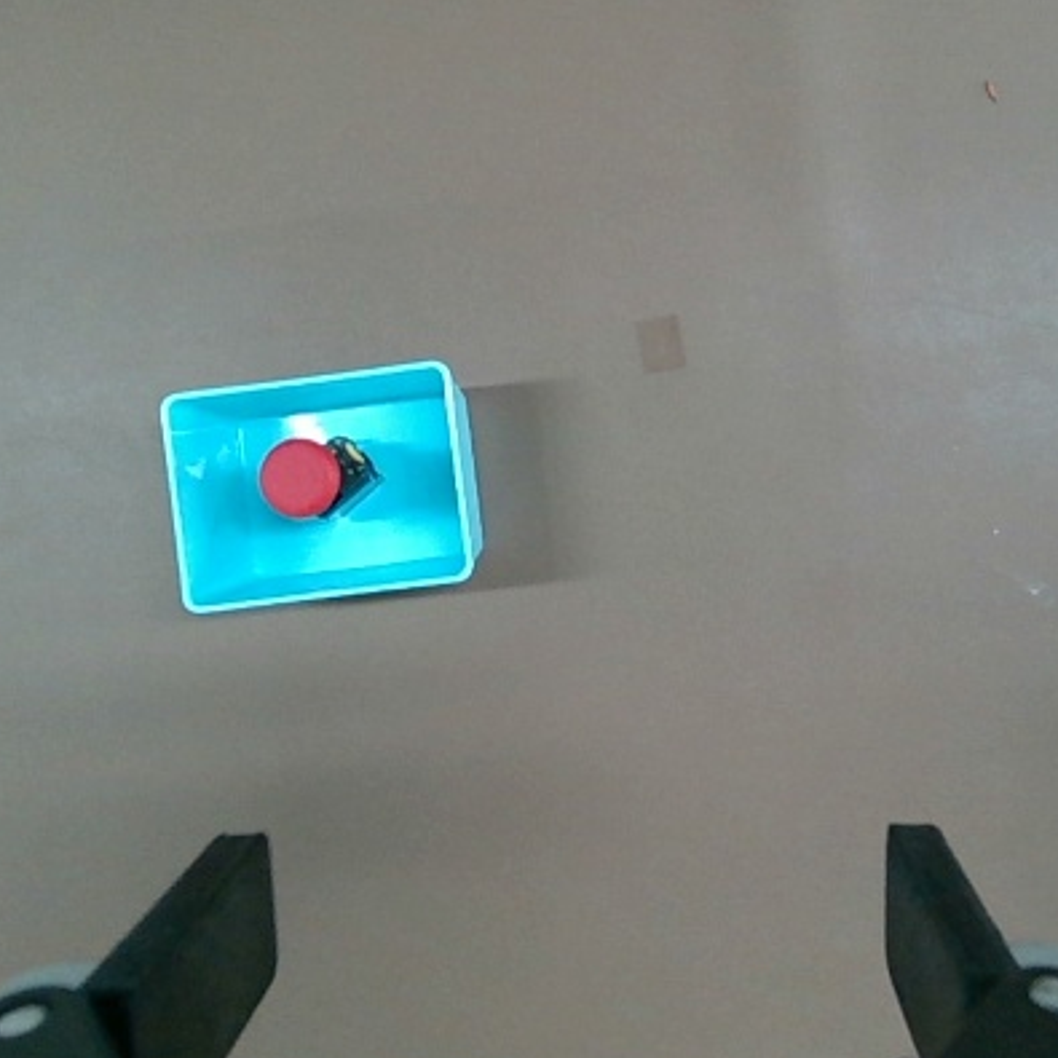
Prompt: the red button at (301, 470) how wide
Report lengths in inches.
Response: ~1.5 in

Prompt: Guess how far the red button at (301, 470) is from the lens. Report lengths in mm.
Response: ~493 mm

